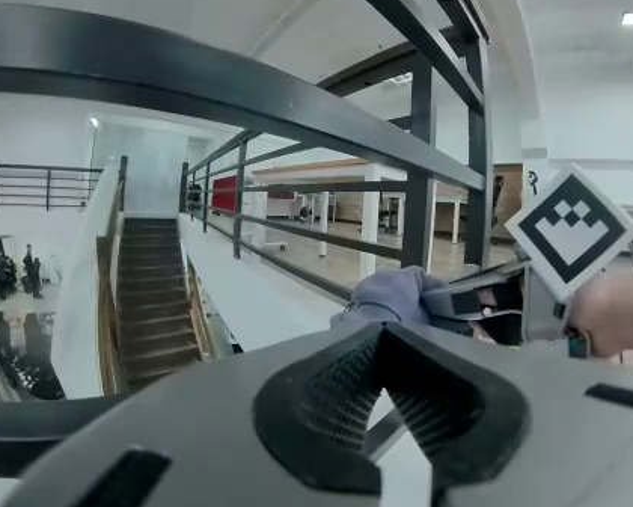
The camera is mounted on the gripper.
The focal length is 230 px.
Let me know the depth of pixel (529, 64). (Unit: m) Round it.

approx. 1.1 meters

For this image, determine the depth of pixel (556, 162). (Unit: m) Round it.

approx. 2.1 meters

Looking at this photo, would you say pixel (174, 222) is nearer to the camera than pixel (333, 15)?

no

